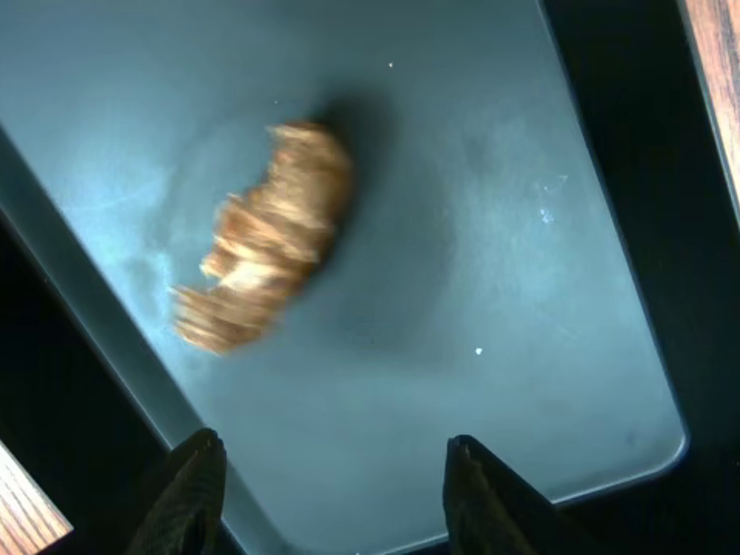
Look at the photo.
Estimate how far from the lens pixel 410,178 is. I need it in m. about 0.147 m
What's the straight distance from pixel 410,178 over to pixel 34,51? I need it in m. about 0.114 m
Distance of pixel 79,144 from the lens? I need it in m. about 0.145 m
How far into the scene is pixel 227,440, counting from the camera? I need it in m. about 0.179 m
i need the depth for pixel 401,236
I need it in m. about 0.153 m
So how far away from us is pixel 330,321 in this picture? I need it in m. about 0.163 m
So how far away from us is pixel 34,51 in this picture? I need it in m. about 0.136 m
